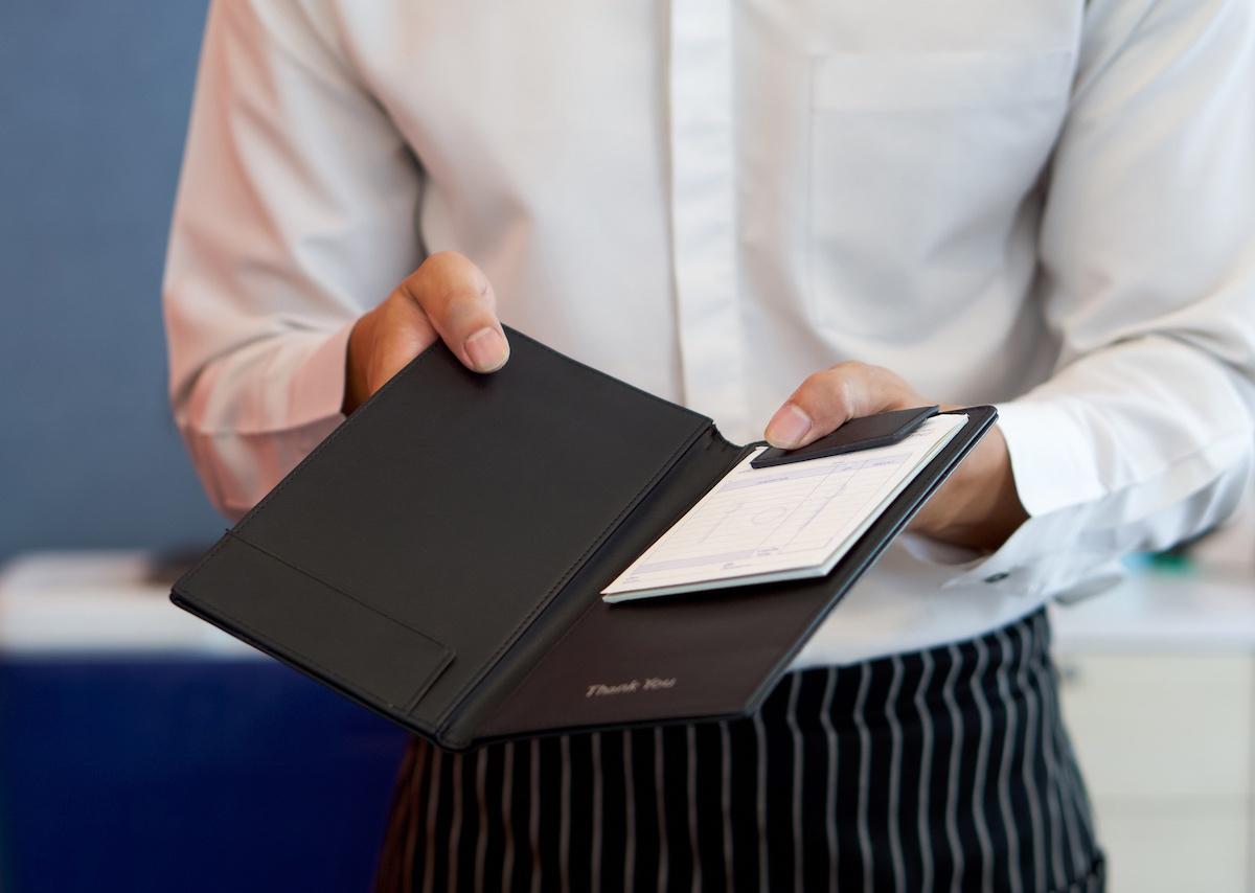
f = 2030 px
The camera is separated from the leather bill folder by 0.701 meters.
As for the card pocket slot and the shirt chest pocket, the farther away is the shirt chest pocket.
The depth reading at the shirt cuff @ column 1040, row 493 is 0.761 meters.
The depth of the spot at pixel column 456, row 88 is 0.834 meters.
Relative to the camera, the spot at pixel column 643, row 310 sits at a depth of 0.840 meters.
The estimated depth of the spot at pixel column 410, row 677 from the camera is 0.659 meters.
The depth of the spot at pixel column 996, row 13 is 0.811 meters.
